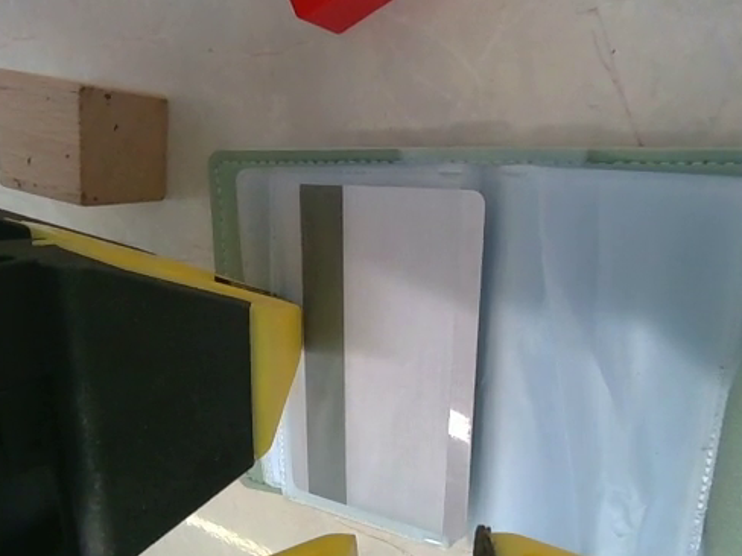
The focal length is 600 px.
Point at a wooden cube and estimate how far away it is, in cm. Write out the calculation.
Position in the image: (76, 143)
Opposite edges: (67, 200), (87, 85)
Size in pixels = sqrt((87 - 67)^2 + (200 - 85)^2) = 117 px
Physical size: about 2.9 cm
Distance from the camera = focal length * physical size / size in pixels = 600 * 2.9 / 117 = 14.9 cm
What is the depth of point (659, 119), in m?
0.127
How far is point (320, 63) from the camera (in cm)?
15.0
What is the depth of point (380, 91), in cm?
14.7
